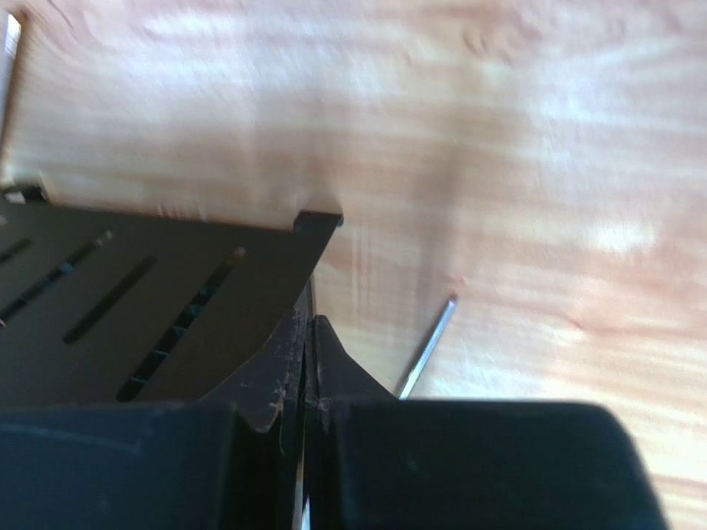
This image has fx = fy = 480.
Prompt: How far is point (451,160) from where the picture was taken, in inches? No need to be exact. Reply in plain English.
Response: In camera coordinates, point (451,160) has a depth of 7in.

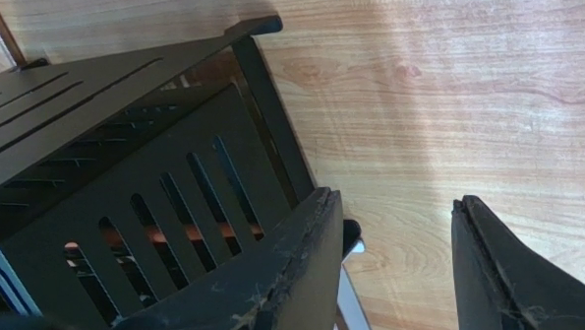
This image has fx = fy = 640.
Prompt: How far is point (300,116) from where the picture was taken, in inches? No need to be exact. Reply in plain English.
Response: In camera coordinates, point (300,116) has a depth of 11in.

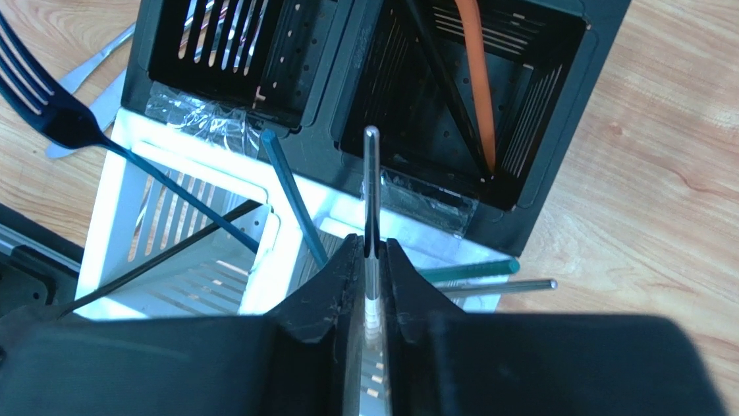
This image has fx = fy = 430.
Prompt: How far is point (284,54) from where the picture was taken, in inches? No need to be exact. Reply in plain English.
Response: In camera coordinates, point (284,54) has a depth of 11in.

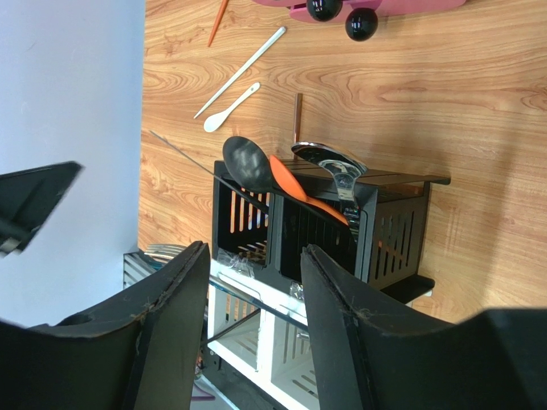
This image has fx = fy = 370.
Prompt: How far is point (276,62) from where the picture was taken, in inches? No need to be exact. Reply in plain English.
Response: In camera coordinates, point (276,62) has a depth of 19in.

